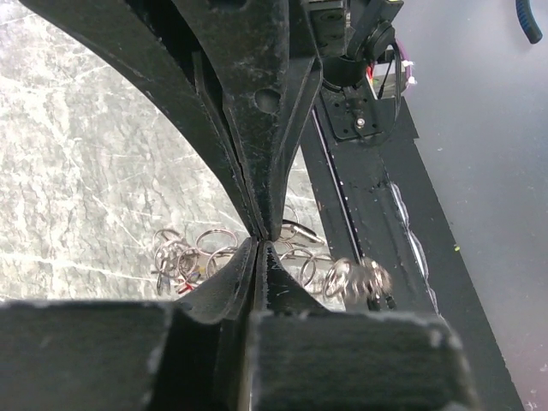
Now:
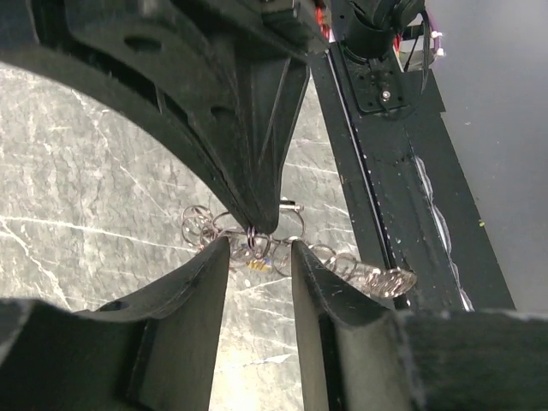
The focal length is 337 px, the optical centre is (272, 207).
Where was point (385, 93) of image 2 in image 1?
[360, 121]
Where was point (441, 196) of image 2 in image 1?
[417, 221]
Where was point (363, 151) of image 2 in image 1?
[340, 177]
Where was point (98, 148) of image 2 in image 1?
[70, 177]
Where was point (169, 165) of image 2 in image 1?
[144, 194]
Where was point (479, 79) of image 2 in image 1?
[449, 106]
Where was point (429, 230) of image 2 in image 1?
[406, 256]
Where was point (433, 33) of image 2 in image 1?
[404, 62]
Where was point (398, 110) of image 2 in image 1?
[373, 136]
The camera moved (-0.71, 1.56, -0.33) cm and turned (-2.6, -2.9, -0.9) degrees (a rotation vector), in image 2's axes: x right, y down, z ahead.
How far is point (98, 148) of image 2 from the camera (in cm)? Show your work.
Same point in image 1: (70, 177)
Lens distortion: small
With the camera's turn undone = (70, 177) rotated by (2.6, 2.9, 0.9) degrees = (92, 160)
Parallax in y = 160 - 148 = 12 px
Pixels from centre = 160 - 207 = -47 px
Depth = (focal length × move down - pixels from centre × move ahead) / parallax = (337 × 1.56 - (-47) × (-0.33)) / 12 = (525.72 - 15.51) / 12 = 510.21 / 12 = 42.5 cm
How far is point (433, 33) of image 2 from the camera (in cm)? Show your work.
Same point in image 1: (404, 62)
Lens distortion: small
With the camera's turn undone = (404, 62) rotated by (2.6, 2.9, 0.9) degrees = (430, 42)
Parallax in y = 42 - 33 = 9 px, too small to triangulate
Estimated depth ≈ 45.8 cm
